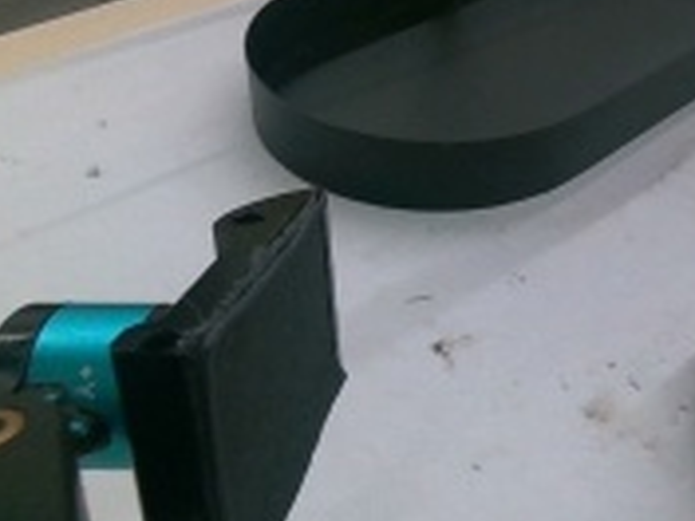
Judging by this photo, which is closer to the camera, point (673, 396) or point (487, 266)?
point (673, 396)

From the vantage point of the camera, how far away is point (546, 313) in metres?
0.268

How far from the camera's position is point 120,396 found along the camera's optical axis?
0.267 feet

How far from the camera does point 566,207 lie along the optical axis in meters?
0.308

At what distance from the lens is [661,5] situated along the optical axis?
434 millimetres

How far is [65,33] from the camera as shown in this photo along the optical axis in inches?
17.88

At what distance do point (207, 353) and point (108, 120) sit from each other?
0.310 meters

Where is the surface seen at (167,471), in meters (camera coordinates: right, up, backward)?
(-0.015, -0.018, -0.081)

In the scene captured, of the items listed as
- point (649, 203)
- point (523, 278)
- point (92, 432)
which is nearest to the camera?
point (92, 432)

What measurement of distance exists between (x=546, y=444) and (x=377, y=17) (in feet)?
0.837

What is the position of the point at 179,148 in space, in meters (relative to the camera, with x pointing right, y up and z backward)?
(-0.062, 0.044, -0.352)

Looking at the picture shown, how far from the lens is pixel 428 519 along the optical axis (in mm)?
218

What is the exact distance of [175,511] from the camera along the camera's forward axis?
0.082m

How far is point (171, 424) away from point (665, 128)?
1.025 feet

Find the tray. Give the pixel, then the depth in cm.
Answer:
(527, 61), 39.2 cm

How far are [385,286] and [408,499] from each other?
0.081 meters

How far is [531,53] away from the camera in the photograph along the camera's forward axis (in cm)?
39.9

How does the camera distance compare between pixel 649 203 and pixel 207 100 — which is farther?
pixel 207 100
